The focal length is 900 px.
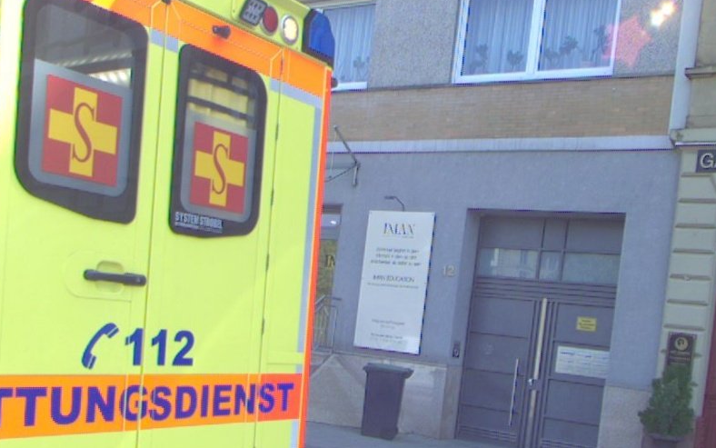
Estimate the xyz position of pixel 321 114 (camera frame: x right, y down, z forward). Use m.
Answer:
(-0.16, -0.46, 4.09)

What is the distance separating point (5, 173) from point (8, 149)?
7cm

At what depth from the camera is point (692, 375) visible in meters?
11.8

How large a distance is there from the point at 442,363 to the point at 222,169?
432 inches

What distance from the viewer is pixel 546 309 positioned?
13.9 meters

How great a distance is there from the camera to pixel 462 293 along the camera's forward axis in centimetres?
1439

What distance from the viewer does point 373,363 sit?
13074 millimetres

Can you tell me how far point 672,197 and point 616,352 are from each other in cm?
219

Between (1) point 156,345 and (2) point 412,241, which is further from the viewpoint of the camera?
(2) point 412,241

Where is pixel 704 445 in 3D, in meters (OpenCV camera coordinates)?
(4.67, 2.87, 11.81)

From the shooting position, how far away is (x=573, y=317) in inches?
538

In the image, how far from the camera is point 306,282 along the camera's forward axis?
158 inches

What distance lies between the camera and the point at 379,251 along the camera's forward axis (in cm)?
1498

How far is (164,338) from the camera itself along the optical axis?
3361mm

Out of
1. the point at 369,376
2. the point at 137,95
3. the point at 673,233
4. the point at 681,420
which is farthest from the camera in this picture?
the point at 369,376

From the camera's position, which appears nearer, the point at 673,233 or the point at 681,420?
the point at 681,420

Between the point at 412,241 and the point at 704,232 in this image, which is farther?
the point at 412,241

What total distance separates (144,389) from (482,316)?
1167 cm

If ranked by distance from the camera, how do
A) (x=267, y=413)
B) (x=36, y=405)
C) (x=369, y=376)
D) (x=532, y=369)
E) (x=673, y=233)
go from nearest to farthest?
(x=36, y=405) → (x=267, y=413) → (x=673, y=233) → (x=532, y=369) → (x=369, y=376)

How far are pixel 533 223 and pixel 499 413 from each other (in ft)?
9.72

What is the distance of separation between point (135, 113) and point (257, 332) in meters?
1.72

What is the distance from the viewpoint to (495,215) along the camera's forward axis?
1460 cm

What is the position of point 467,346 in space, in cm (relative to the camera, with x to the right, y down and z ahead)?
(178, 191, 1439)
